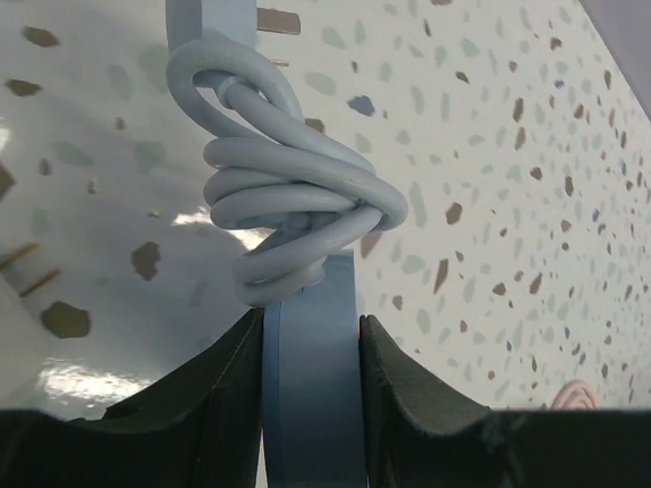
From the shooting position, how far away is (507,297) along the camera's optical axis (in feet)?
1.209

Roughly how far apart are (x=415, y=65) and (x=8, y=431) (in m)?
0.286

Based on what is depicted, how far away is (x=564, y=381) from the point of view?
451 mm

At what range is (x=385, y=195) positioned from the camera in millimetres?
117

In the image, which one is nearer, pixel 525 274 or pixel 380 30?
pixel 380 30

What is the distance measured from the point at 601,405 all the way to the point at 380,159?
464 millimetres

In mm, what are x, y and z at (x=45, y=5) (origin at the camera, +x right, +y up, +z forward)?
(-104, 88, 166)

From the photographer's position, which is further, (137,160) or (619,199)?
(619,199)

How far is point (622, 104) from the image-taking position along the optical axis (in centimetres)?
46.3

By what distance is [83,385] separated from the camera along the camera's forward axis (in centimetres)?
18.6

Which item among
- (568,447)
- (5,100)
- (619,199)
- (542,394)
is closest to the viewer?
(568,447)

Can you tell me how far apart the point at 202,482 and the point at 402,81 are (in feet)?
0.831

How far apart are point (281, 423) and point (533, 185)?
1.122 feet

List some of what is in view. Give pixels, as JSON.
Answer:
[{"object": "grey-blue cord", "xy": [298, 199]}]

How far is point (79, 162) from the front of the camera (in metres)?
0.177

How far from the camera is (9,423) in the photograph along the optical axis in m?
0.037

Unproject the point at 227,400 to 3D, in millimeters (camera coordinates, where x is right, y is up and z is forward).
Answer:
(-20, -32, 90)

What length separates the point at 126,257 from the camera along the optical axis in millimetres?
191
